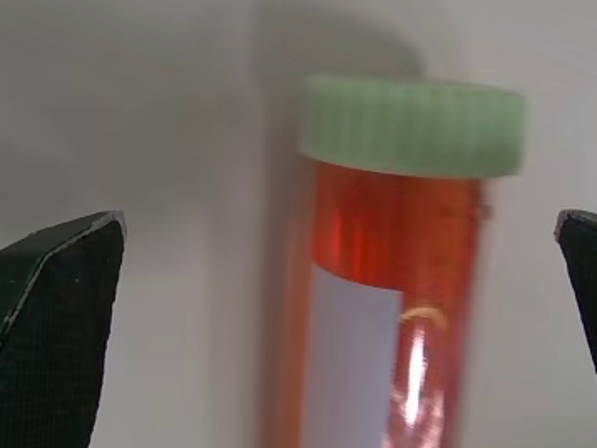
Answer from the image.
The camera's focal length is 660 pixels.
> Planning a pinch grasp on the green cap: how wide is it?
Approximately 1.4 centimetres
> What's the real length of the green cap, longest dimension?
Approximately 3.5 centimetres
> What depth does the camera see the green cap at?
Approximately 9.5 centimetres
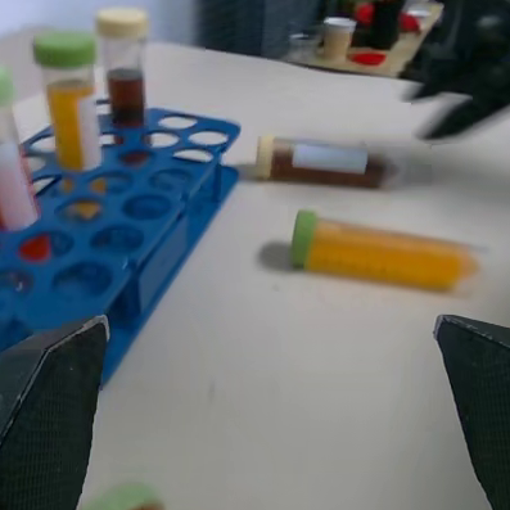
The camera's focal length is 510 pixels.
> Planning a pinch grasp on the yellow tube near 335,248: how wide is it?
Approximately 3.0 centimetres
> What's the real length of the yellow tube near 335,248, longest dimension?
Approximately 10.7 centimetres
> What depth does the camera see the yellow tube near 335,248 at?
Approximately 30.4 centimetres
